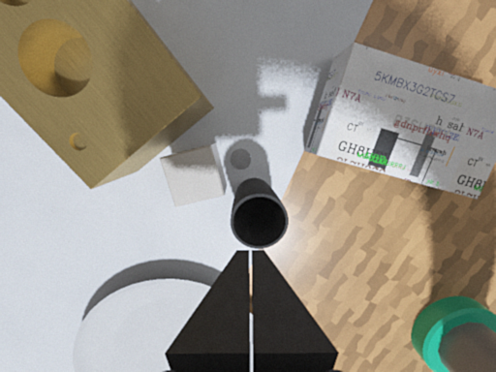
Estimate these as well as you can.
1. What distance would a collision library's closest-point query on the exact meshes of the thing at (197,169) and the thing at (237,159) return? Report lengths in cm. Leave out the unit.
0.9
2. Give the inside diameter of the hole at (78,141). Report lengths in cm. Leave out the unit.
1.1
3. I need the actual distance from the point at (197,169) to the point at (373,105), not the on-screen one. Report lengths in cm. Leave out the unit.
14.1
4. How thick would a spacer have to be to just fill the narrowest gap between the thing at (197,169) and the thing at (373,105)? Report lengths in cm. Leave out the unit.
7.7
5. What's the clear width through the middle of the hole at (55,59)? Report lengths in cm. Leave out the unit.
4.1
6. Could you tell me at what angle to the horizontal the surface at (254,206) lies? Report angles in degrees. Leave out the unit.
1
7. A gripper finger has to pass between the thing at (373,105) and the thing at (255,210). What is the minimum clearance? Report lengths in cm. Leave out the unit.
4.3
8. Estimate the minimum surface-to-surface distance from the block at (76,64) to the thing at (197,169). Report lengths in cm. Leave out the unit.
0.7
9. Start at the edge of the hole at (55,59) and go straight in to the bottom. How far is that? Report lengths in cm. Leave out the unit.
2.7
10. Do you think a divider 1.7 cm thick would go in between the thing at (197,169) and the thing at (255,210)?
no
